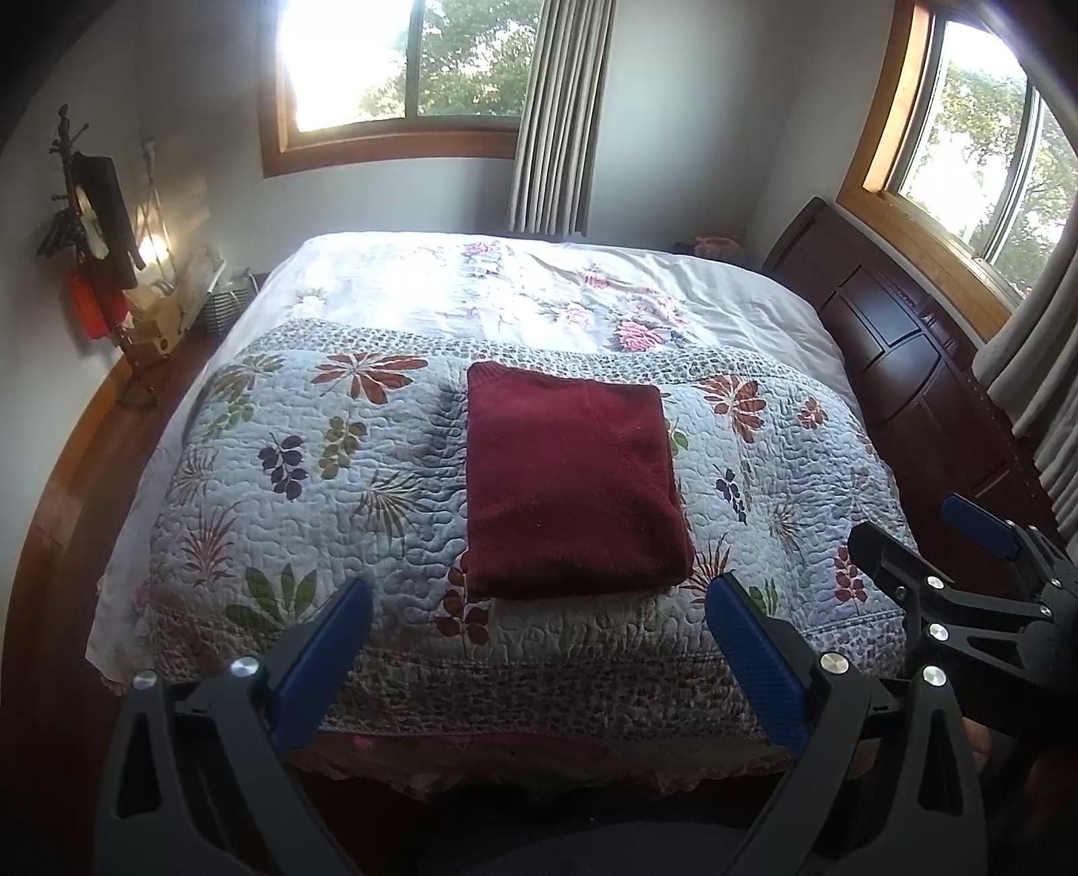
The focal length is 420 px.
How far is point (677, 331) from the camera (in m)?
1.078
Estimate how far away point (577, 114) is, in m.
1.358
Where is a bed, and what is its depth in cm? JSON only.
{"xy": [742, 297], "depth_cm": 118.5}
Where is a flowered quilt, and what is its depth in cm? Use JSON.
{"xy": [270, 472], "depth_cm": 44.6}
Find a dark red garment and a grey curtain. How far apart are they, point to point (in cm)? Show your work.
Dark red garment: at (573, 486), depth ≈ 43.1 cm
Grey curtain: at (560, 115), depth ≈ 137.0 cm
Difference across the image ≈ 155.3 cm
Depth difference = 137.0 − 43.1 = 93.9 cm
Total distance = √(difference across the image² + depth difference²) = √(155.3² + 93.9²) = 181.5 cm
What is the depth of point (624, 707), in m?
0.445
